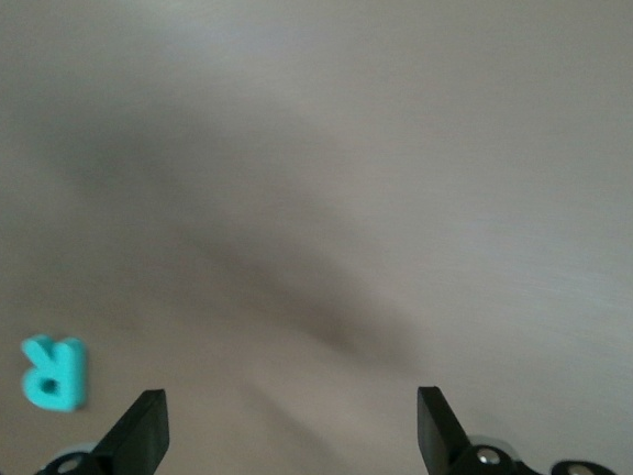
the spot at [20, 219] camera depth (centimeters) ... 21.6
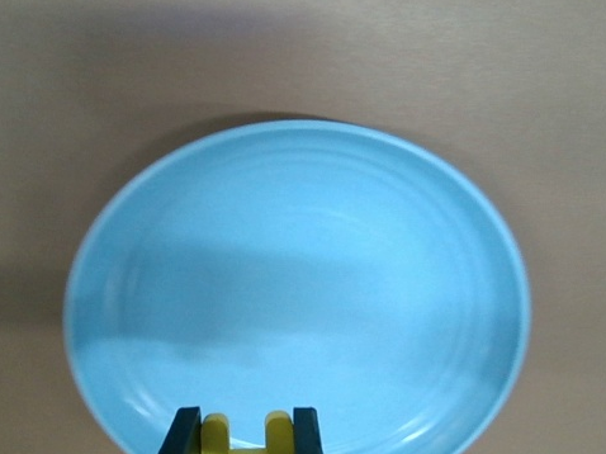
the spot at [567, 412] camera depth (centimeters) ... 25.9
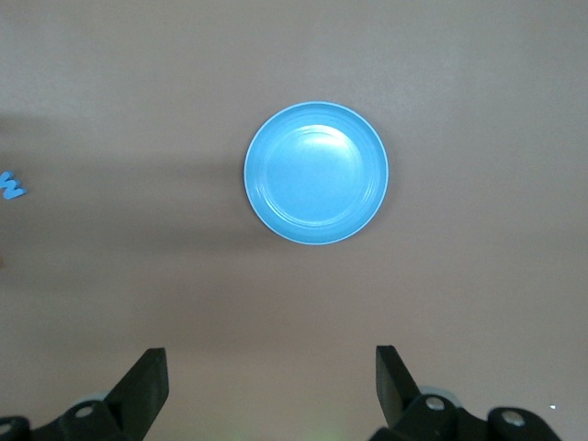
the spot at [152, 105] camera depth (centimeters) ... 49.5
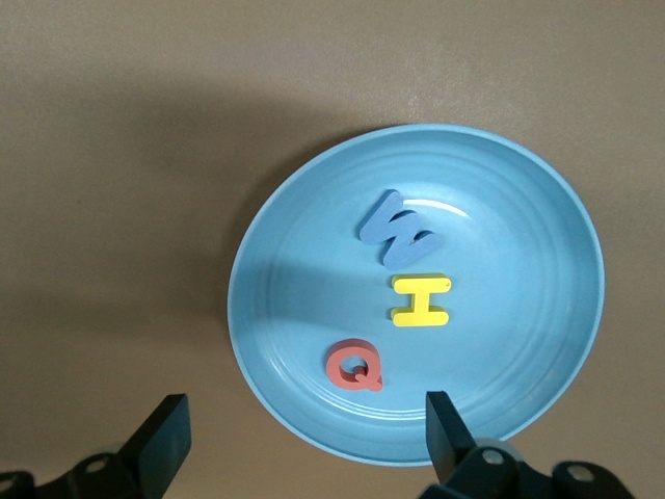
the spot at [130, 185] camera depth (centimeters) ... 21.2
